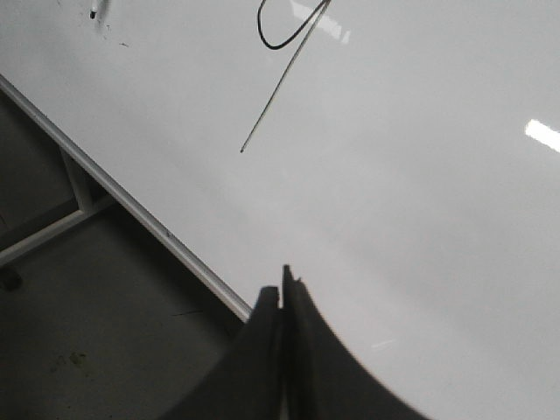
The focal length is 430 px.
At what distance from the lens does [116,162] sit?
534 millimetres

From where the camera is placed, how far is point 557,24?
286 millimetres

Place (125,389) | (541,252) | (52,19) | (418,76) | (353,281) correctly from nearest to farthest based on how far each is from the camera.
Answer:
1. (541,252)
2. (418,76)
3. (353,281)
4. (52,19)
5. (125,389)

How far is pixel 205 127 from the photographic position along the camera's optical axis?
456 millimetres

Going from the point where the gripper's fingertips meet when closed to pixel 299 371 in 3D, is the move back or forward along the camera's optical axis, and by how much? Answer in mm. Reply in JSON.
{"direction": "back", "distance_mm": 40}

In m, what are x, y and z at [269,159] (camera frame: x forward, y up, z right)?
(0.418, 0.039, -0.008)

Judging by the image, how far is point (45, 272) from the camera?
1.207 metres

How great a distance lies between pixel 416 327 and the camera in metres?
0.346

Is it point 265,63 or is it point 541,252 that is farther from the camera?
point 265,63

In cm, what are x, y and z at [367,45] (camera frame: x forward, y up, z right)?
(35.7, 12.8, 7.5)

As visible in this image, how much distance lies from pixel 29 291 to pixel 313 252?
1061 millimetres

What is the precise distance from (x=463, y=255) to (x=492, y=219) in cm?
3.4

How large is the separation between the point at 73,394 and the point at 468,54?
1081mm

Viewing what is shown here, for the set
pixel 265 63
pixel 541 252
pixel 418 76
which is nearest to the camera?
pixel 541 252

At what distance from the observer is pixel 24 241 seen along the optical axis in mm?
1178

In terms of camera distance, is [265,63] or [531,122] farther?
[265,63]

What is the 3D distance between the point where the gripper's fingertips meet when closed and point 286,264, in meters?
0.298

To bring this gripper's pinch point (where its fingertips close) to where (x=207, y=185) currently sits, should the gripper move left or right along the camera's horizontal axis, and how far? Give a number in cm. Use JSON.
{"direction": "left", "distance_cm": 7.7}

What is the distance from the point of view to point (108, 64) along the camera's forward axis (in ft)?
1.712

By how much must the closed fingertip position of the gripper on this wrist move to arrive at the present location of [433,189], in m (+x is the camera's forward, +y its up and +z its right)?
(0.215, 0.040, 0.117)

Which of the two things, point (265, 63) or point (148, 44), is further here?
point (148, 44)

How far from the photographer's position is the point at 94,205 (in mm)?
1298

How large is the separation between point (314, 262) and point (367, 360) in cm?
9.5

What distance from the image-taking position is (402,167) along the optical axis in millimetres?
345

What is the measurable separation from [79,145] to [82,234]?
31.51 inches

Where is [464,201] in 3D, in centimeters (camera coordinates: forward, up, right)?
(32.0, -0.1, 13.8)

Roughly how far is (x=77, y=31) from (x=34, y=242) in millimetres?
844
